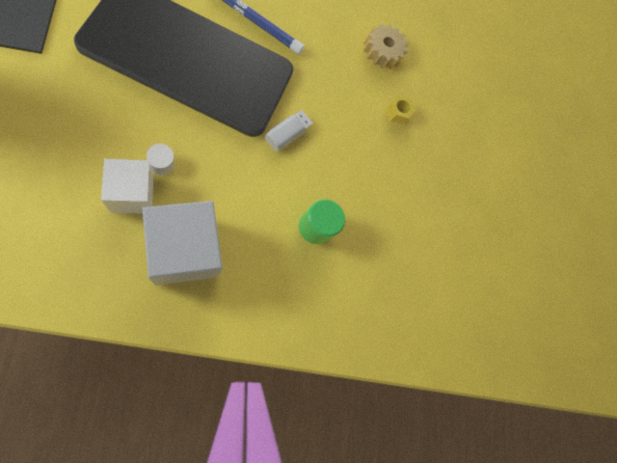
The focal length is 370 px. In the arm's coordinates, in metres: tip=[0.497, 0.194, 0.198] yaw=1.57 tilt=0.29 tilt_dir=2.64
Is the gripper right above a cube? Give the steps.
Cube: pixel (181, 242)
Going straight down, the gripper lands at: (221, 359)
Error right in the picture ~ -0.029 m
Error up in the picture ~ 0.070 m
Picture right, in the arm's axes = (cos(yaw), sin(yaw)) = (cos(1.57), sin(1.57)) = (0.001, 1.000)
Picture up, in the arm's axes = (-sin(yaw), cos(yaw)) = (-1.000, 0.001)
Move = error right * picture right + error up * picture up = -0.029 * (0.001, 1.000) + 0.070 * (-1.000, 0.001) = (-0.070, -0.029) m
Goal = tip + move = (0.497, 0.194) + (-0.070, -0.029) = (0.427, 0.165) m
Length of the move = sqrt((-0.070)**2 + (-0.029)**2) = 0.076 m
Lined up (within 0.02 m)? 0.076 >= 0.02, so no
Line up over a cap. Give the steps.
Cap: pixel (160, 159)
Going straight down, the gripper lands at: (221, 359)
Error right in the picture ~ -0.049 m
Error up in the picture ~ 0.135 m
Picture right, in the arm's axes = (cos(yaw), sin(yaw)) = (cos(1.57), sin(1.57)) = (0.001, 1.000)
Picture up, in the arm's axes = (-sin(yaw), cos(yaw)) = (-1.000, 0.001)
Move = error right * picture right + error up * picture up = -0.049 * (0.001, 1.000) + 0.135 * (-1.000, 0.001) = (-0.135, -0.049) m
Goal = tip + move = (0.497, 0.194) + (-0.135, -0.049) = (0.362, 0.145) m
Length of the move = sqrt((-0.135)**2 + (-0.049)**2) = 0.144 m
Lined up before moving (within 0.02 m)? 0.144 >= 0.02, so no
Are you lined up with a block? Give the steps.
Block: pixel (127, 185)
Going straight down, the gripper lands at: (221, 359)
Error right in the picture ~ -0.066 m
Error up in the picture ~ 0.108 m
Picture right, in the arm's axes = (cos(yaw), sin(yaw)) = (cos(1.57), sin(1.57)) = (0.001, 1.000)
Picture up, in the arm's axes = (-sin(yaw), cos(yaw)) = (-1.000, 0.001)
Move = error right * picture right + error up * picture up = -0.066 * (0.001, 1.000) + 0.108 * (-1.000, 0.001) = (-0.108, -0.066) m
Goal = tip + move = (0.497, 0.194) + (-0.108, -0.066) = (0.389, 0.128) m
Length of the move = sqrt((-0.108)**2 + (-0.066)**2) = 0.127 m
Lined up (within 0.02 m)? 0.127 >= 0.02, so no
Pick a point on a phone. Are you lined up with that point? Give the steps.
Phone: pixel (187, 60)
Going straight down, the gripper lands at: (221, 359)
Error right in the picture ~ -0.035 m
Error up in the picture ~ 0.222 m
Picture right, in the arm's axes = (cos(yaw), sin(yaw)) = (cos(1.57), sin(1.57)) = (0.001, 1.000)
Picture up, in the arm's axes = (-sin(yaw), cos(yaw)) = (-1.000, 0.001)
Move = error right * picture right + error up * picture up = -0.035 * (0.001, 1.000) + 0.222 * (-1.000, 0.001) = (-0.222, -0.035) m
Goal = tip + move = (0.497, 0.194) + (-0.222, -0.035) = (0.275, 0.159) m
Length of the move = sqrt((-0.222)**2 + (-0.035)**2) = 0.225 m
Lined up (within 0.02 m)? 0.225 >= 0.02, so no
